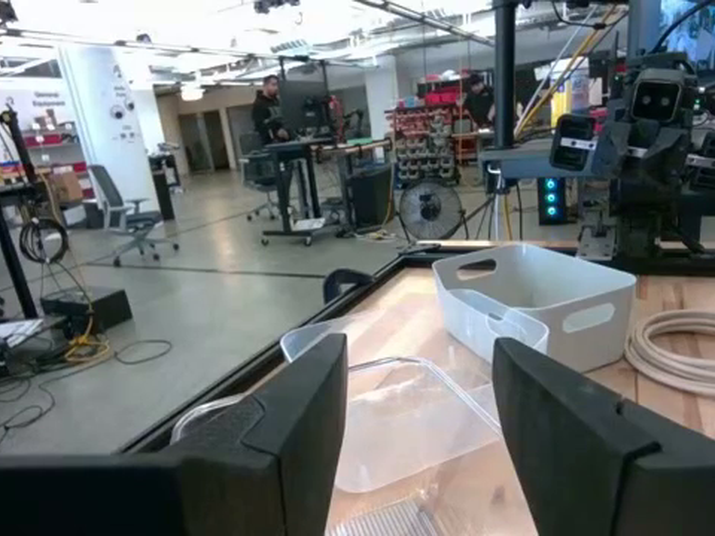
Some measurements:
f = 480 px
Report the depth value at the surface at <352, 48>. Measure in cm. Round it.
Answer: ~474 cm
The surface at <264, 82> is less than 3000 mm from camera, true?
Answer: no
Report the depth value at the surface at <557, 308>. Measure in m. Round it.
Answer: ~0.40 m
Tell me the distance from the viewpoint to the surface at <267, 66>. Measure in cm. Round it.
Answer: ~501 cm
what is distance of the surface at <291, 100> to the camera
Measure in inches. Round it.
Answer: ~170 in
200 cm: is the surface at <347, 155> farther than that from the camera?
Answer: yes
